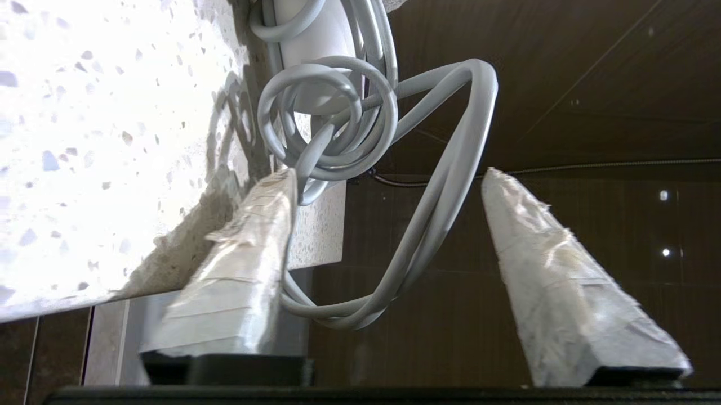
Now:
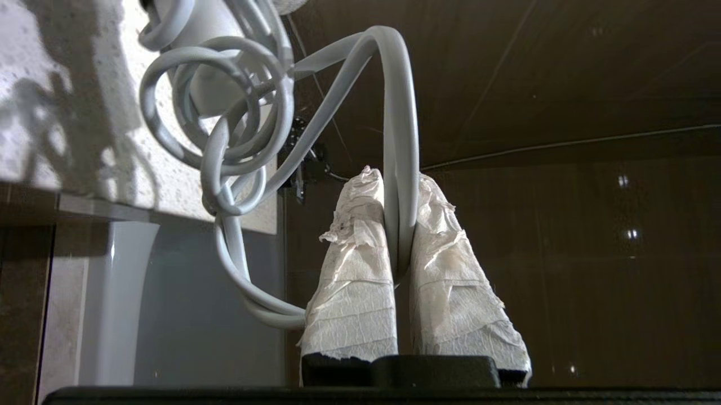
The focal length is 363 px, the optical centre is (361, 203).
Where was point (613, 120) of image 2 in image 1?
[688, 143]
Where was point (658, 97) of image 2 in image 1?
out of view
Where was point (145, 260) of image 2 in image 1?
hidden
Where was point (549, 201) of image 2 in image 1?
[594, 217]
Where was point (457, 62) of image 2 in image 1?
[536, 73]
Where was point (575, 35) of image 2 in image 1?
[681, 54]
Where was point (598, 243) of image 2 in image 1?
[643, 266]
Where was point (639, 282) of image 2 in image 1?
[684, 312]
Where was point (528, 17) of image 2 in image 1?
[633, 32]
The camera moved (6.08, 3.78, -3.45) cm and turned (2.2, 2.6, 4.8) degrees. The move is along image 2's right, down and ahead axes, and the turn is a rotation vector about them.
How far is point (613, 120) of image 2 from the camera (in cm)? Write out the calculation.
Same point in image 1: (688, 143)
Lens distortion: small
Corrected for the turn = (688, 143) rotated by (-2.2, -2.6, -4.8) degrees = (652, 134)
Shift in x = 652 - 613 = 39 px
Pixels from centre = 652 - 361 = 291 px
Depth = (focal length * move right - pixels from centre * move ahead) / shift = (363 * 6.08 - 291 * (-3.45)) / 39 = (2207.04 - (-1003.95)) / 39 = 3210.99 / 39 = 82.3 cm
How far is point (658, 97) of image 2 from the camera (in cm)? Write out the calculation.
Same point in image 1: out of view, so can't triangulate
Estimated depth: about 70.5 cm
